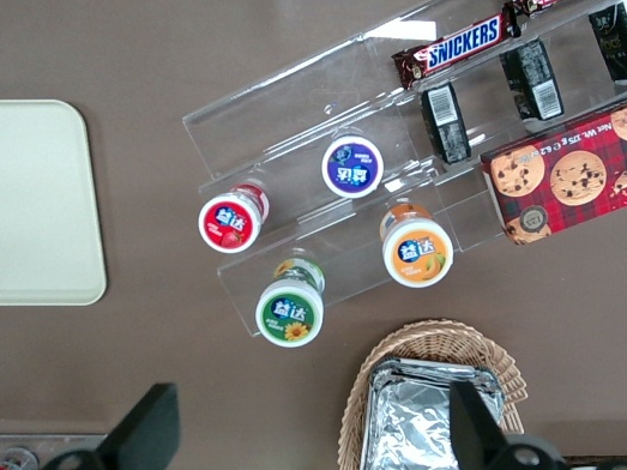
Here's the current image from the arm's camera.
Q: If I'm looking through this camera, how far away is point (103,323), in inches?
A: approximately 25.5 inches
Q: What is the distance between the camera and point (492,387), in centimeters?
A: approximately 55.2 centimeters
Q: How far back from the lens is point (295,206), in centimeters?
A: approximately 58.5 centimeters
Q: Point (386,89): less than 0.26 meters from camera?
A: no
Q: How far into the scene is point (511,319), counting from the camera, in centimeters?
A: approximately 60.4 centimeters
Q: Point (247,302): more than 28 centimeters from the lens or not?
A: yes
